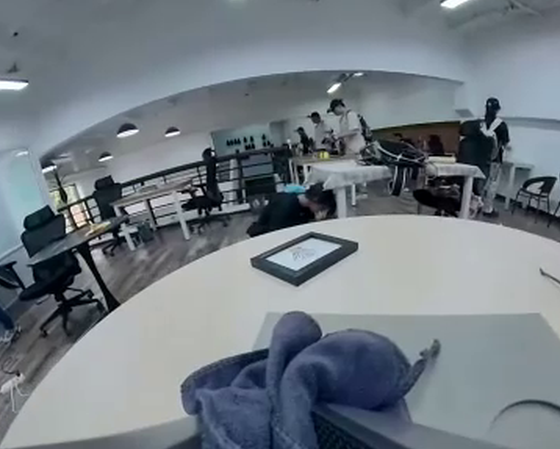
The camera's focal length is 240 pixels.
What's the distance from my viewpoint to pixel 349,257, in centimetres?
~38.5cm
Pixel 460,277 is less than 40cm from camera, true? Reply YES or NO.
YES
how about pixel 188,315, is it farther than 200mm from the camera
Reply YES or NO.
YES
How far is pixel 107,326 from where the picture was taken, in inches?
~11.3in
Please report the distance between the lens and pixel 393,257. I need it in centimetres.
~36.6cm
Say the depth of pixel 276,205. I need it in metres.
~1.887m
